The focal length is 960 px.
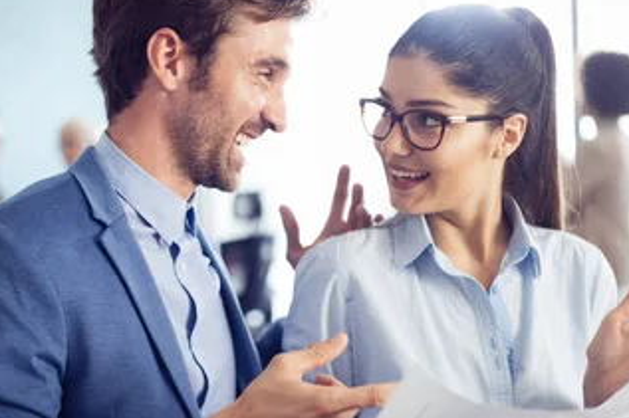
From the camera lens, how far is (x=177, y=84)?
4.25ft

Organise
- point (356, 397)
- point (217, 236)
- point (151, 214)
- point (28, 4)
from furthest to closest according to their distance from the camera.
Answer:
point (217, 236) → point (28, 4) → point (151, 214) → point (356, 397)

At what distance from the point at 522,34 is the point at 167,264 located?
607 millimetres

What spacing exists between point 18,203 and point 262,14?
0.43 metres

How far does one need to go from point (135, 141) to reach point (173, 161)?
2.3 inches

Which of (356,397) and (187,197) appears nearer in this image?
(356,397)

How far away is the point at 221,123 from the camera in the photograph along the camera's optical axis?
4.30ft

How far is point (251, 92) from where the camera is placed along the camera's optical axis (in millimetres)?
1324

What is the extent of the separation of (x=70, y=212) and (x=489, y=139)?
0.60 meters

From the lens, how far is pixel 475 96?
1.36 m

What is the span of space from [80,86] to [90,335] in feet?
17.4

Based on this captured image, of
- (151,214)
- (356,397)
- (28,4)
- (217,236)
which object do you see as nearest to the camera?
(356,397)

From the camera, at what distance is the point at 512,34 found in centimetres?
140

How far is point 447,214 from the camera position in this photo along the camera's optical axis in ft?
4.65

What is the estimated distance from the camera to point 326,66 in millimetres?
8695

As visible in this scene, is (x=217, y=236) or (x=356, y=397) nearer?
(x=356, y=397)

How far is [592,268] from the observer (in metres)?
1.41

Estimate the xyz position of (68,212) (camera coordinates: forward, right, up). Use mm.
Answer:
(1154, -300, -4)

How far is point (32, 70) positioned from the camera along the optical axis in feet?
18.5

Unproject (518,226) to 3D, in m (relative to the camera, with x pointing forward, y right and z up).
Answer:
(1.41, 0.29, -0.03)

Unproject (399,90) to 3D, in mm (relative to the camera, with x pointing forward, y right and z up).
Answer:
(1362, 118, 165)

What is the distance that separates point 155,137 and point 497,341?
1.78ft

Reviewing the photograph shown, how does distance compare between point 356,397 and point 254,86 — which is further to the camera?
point 254,86
